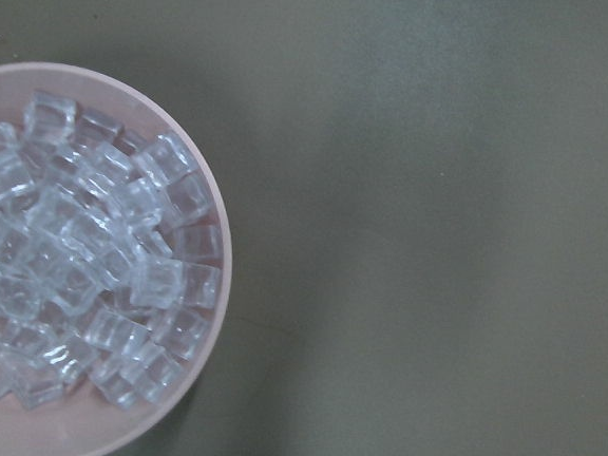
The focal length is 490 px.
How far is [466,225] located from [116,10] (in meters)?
0.282

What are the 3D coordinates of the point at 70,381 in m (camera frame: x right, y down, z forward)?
(-0.135, 0.089, 0.279)

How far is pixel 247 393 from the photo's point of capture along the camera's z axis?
32.3cm

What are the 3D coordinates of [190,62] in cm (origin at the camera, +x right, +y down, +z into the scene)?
(-7.8, -11.4, 33.7)

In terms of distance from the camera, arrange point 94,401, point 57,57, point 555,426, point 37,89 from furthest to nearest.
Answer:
point 57,57 > point 555,426 > point 94,401 > point 37,89

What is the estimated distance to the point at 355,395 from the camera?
32.1 cm

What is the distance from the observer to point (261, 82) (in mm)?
334

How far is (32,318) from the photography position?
0.270 meters

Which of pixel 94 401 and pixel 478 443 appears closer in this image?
pixel 94 401

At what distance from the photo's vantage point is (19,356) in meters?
0.274

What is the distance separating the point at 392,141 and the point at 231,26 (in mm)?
136

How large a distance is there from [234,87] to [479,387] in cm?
25.9

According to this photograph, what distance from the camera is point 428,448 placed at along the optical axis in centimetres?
31.8

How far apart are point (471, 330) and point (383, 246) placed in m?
0.080

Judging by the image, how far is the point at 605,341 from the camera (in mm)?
319

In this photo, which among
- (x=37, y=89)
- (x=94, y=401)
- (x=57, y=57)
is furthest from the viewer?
(x=57, y=57)

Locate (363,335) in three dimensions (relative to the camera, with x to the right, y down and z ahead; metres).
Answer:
(0.040, 0.071, 0.323)

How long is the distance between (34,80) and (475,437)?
33.6 cm

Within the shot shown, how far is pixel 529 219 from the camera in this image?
32.4 cm

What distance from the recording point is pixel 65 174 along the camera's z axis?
274 millimetres

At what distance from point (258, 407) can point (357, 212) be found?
0.146 meters

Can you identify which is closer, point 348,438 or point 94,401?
point 94,401
